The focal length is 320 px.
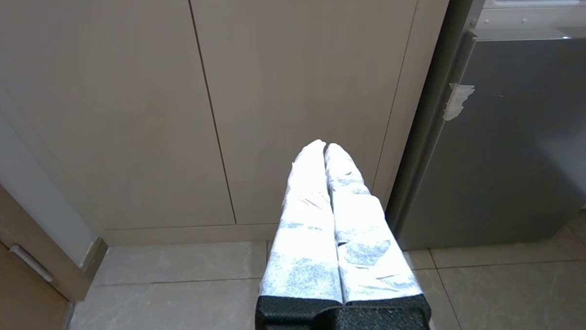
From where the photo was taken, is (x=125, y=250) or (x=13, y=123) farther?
(x=125, y=250)

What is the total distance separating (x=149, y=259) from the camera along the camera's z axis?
111.6 cm

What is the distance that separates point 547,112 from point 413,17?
1.337ft

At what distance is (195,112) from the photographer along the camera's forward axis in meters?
0.781

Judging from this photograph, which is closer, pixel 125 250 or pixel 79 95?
pixel 79 95

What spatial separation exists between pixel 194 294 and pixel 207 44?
78.0 cm

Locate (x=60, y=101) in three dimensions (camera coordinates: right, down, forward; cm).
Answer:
(-53.7, -14.6, 73.1)

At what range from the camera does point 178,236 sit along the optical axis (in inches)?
44.40

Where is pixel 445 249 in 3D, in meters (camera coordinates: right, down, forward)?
(0.561, 0.311, 1.144)

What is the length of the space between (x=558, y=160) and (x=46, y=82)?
1.298 metres

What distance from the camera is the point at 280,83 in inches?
29.25

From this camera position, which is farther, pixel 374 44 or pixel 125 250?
pixel 125 250

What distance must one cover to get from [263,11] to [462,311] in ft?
3.433

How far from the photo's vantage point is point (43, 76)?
68.8 centimetres

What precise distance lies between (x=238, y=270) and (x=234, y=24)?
0.791 metres

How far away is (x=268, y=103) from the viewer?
776 mm

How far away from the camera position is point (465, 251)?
1.139 metres

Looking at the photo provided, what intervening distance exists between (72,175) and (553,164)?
135.3 cm

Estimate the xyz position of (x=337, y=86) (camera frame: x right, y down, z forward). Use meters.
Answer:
(0.107, -0.187, 0.758)

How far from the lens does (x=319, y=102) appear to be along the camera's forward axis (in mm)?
786

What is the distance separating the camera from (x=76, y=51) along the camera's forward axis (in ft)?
2.152
